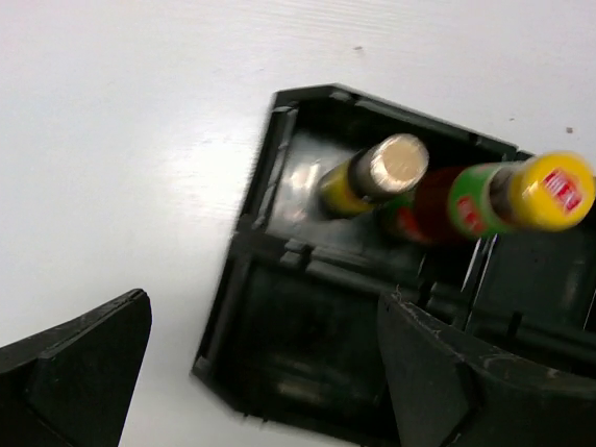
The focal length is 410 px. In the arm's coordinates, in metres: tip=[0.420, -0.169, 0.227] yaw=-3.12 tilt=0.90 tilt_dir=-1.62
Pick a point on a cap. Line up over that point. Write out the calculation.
Cap: pixel (553, 188)
Spot straight below the gripper: (250, 276)
Gap right in the picture ≈ 0.124 m
Gap up in the picture ≈ 0.045 m
Picture right, in the arm's axes = (cos(yaw), sin(yaw)) = (cos(-3.12), sin(-3.12)) = (-1.000, -0.022)
Picture up, in the arm's axes = (-sin(yaw), cos(yaw)) = (0.022, -1.000)
Move = gap right × picture right + gap up × picture up = 0.124 × (-1.000, -0.022) + 0.045 × (0.022, -1.000) = (-0.123, -0.048) m
Target = tip + move = (0.420, -0.169) + (-0.123, -0.048) = (0.297, -0.217) m
Distance to move = √((-0.123)² + (-0.048)²) = 0.132 m
Lined up already (within 0.02 m)? 0.132 ≥ 0.02, so no
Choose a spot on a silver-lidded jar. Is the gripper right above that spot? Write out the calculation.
Silver-lidded jar: pixel (378, 174)
Spot straight below the gripper: (250, 276)
Gap right in the picture ≈ 0.061 m
Gap up in the picture ≈ 0.058 m
Picture right, in the arm's axes = (cos(yaw), sin(yaw)) = (cos(-3.12), sin(-3.12)) = (-1.000, -0.022)
Picture up, in the arm's axes = (-sin(yaw), cos(yaw)) = (0.022, -1.000)
Move = gap right × picture right + gap up × picture up = 0.061 × (-1.000, -0.022) + 0.058 × (0.022, -1.000) = (-0.060, -0.059) m
Target = tip + move = (0.420, -0.169) + (-0.060, -0.059) = (0.360, -0.228) m
Distance to move = √((-0.060)² + (-0.059)²) = 0.084 m
Lined up (within 0.02 m)? 0.084 ≥ 0.02, so no
